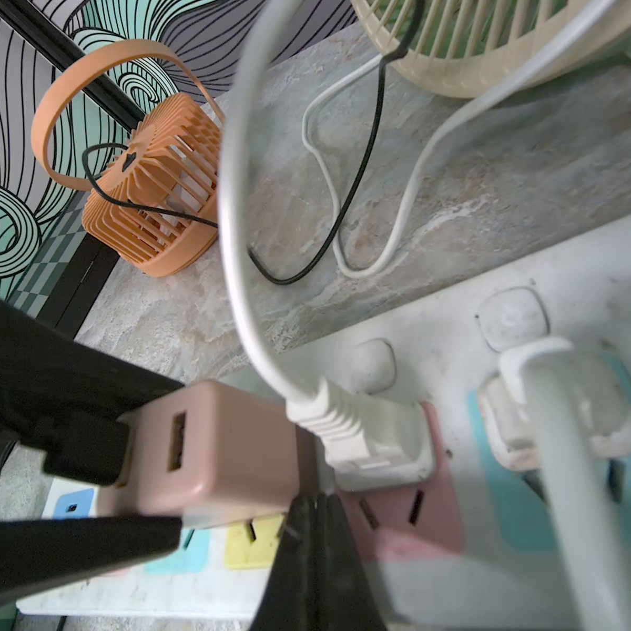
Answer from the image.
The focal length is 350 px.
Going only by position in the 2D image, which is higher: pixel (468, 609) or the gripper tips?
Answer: the gripper tips
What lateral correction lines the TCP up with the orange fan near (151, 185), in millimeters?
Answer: left by 120 millimeters
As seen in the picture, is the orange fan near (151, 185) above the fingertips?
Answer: yes
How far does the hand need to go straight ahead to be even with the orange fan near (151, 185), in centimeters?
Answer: 21.2 centimeters
